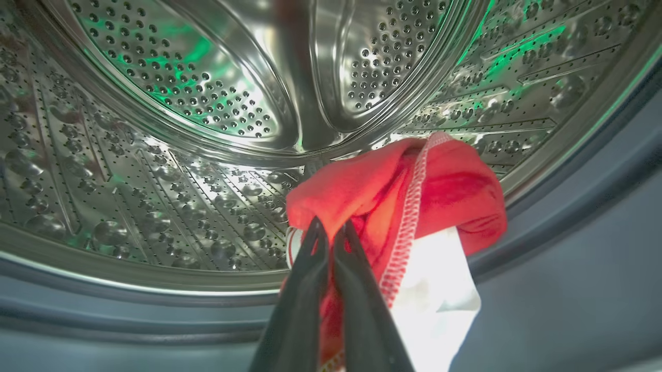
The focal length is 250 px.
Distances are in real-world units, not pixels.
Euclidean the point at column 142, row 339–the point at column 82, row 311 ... 3.7 centimeters
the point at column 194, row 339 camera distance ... 15.7 centimeters
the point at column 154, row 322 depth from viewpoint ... 15.3 centimeters
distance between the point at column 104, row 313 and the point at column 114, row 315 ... 0.6 centimeters
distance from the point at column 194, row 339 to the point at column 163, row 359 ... 1.9 centimeters
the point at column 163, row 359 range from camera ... 14.2 centimeters
